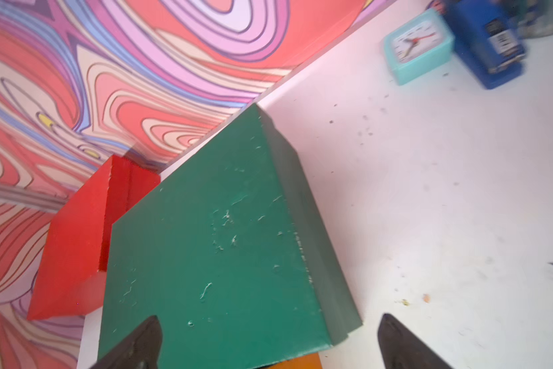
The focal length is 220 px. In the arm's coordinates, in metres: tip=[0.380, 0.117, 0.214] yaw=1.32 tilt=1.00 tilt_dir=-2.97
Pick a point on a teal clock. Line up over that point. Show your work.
Teal clock: pixel (418, 46)
Going straight down, the gripper lands at: (369, 314)
Error right in the picture ≈ 0.111 m
Error up in the picture ≈ 0.288 m
Picture right, in the arm's axes = (cos(yaw), sin(yaw)) = (cos(1.32), sin(1.32)) = (0.248, 0.969)
Picture up, in the arm's axes = (-sin(yaw), cos(yaw)) = (-0.969, 0.248)
Move = error right × picture right + error up × picture up = 0.111 × (0.248, 0.969) + 0.288 × (-0.969, 0.248) = (-0.252, 0.179) m
New position = tip + move = (0.380, 0.117) + (-0.252, 0.179) = (0.128, 0.296) m
Distance to move = √((-0.252)² + 0.179²) = 0.309 m
Lined up before moving (within 0.02 m)? 0.309 ≥ 0.02, so no
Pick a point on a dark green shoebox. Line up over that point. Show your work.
Dark green shoebox: pixel (223, 260)
Going straight down, the gripper lands at: (369, 314)
Error right in the picture ≈ -0.113 m
Error up in the picture ≈ 0.047 m
Picture right, in the arm's axes = (cos(yaw), sin(yaw)) = (cos(1.32), sin(1.32)) = (0.248, 0.969)
Picture up, in the arm's axes = (-sin(yaw), cos(yaw)) = (-0.969, 0.248)
Move = error right × picture right + error up × picture up = -0.113 × (0.248, 0.969) + 0.047 × (-0.969, 0.248) = (-0.074, -0.098) m
New position = tip + move = (0.380, 0.117) + (-0.074, -0.098) = (0.306, 0.019) m
Distance to move = √((-0.074)² + (-0.098)²) = 0.123 m
Lined up before moving (within 0.02 m)? 0.123 ≥ 0.02, so no
